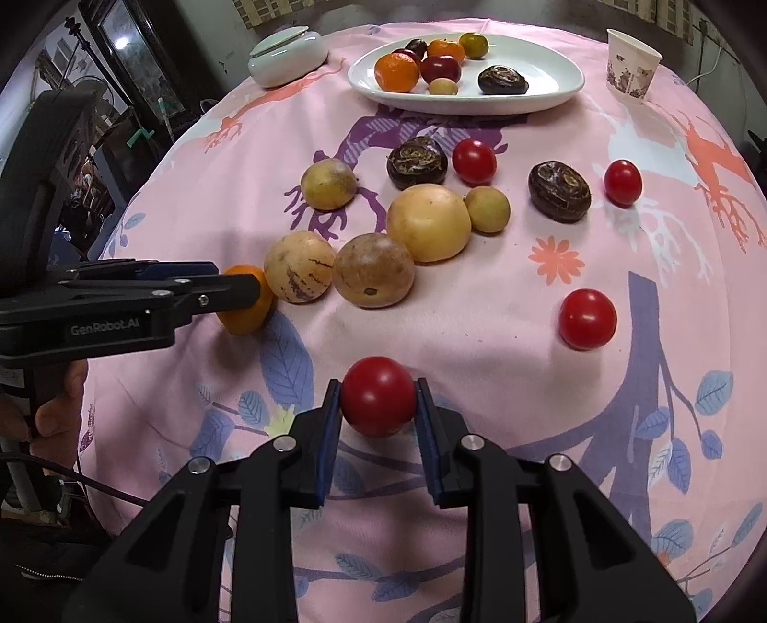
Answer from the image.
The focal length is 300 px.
From the viewpoint of this photo, the dark brown fruit seen at (560, 193) is 0.139 m away.
A grasp on the red tomato seen at (377, 388) requires a jaw opening of about 0.028 m.
As the crow flies, the red tomato seen at (377, 388) to the dark brown fruit seen at (560, 193) is 0.148 m.
